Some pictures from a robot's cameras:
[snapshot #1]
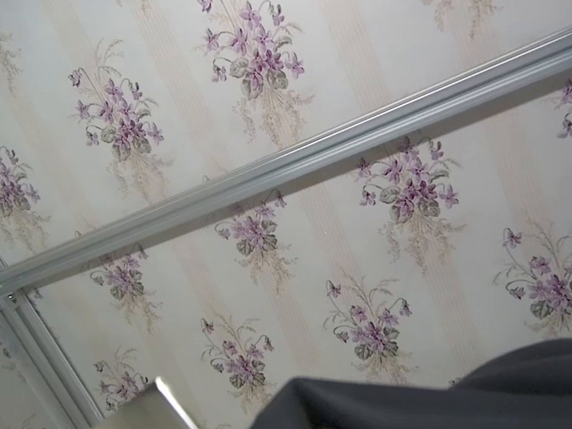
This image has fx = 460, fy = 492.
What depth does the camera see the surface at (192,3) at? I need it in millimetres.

536mm

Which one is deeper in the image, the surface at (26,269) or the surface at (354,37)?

the surface at (26,269)

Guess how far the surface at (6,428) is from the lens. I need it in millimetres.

743mm

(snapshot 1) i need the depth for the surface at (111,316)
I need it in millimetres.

760mm

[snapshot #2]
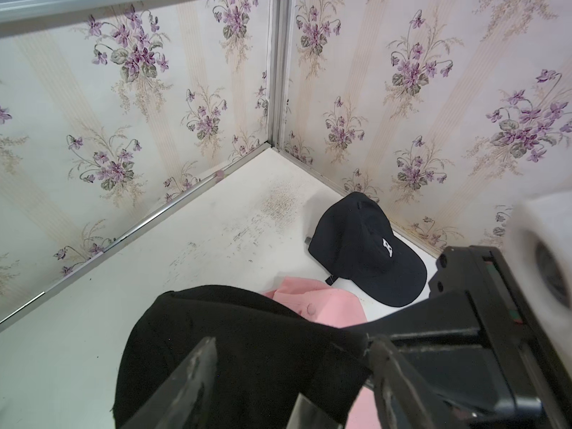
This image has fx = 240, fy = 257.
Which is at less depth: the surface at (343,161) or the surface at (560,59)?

the surface at (560,59)

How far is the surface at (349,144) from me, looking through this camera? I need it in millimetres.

643mm

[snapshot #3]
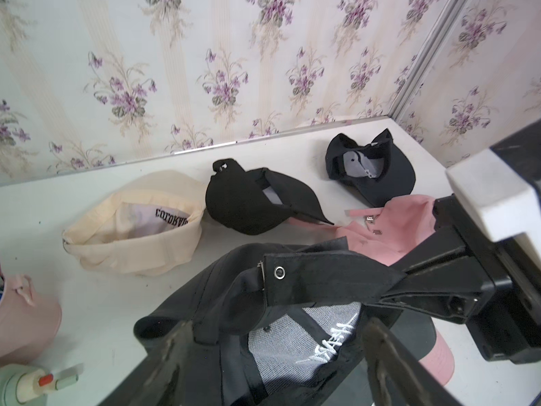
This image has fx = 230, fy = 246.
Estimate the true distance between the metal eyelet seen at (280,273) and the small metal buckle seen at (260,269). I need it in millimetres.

13mm

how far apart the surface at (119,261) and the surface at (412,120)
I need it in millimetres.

983mm

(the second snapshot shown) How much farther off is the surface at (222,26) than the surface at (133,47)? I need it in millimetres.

87mm

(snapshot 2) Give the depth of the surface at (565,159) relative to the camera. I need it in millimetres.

386mm

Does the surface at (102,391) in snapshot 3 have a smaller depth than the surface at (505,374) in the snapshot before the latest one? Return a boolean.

false

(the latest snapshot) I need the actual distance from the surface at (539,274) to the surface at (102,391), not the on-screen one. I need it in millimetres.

469mm

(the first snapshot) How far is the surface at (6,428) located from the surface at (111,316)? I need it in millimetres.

215mm

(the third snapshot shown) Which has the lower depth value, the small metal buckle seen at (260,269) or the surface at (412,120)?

the small metal buckle seen at (260,269)

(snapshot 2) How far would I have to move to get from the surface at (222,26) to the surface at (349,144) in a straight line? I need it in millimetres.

384mm

